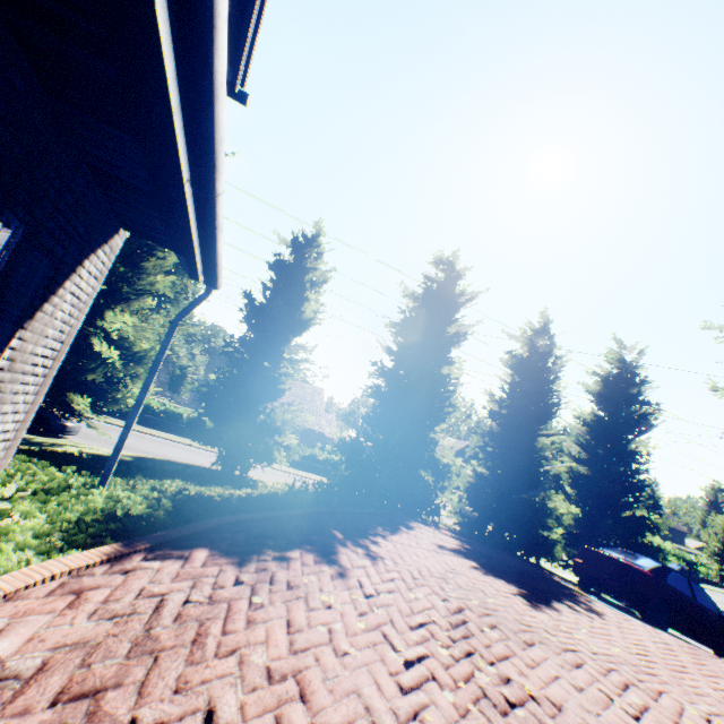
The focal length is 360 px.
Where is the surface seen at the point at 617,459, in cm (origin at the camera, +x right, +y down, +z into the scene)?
(1219, 468, 1730)

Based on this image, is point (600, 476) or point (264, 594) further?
point (600, 476)

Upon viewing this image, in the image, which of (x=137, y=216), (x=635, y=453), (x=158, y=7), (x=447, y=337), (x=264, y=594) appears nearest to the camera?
(x=158, y=7)

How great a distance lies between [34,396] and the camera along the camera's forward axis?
14.8 ft

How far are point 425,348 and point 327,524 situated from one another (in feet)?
27.9

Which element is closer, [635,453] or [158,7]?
[158,7]

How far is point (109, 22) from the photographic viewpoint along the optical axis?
6.89 feet

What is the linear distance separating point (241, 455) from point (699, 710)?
9.82 m

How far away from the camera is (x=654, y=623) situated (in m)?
8.78

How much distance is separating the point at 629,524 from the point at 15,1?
2139 centimetres

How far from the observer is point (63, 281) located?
4.14 meters

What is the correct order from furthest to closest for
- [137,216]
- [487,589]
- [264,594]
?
[487,589]
[137,216]
[264,594]

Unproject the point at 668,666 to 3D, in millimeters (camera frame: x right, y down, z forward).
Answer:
(3863, 3849, 4570)

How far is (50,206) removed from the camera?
135 inches

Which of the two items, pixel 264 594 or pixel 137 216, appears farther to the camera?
pixel 137 216

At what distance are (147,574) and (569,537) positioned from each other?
59.5 feet

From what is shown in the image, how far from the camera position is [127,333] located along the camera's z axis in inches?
448

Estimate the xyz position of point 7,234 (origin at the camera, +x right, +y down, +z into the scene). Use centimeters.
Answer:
(-299, -107, 305)

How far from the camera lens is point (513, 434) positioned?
1557 centimetres

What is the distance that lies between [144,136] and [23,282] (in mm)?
1844

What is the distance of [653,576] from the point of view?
9.11 meters

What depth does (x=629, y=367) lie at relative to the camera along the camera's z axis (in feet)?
59.6

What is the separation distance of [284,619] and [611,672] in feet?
11.6
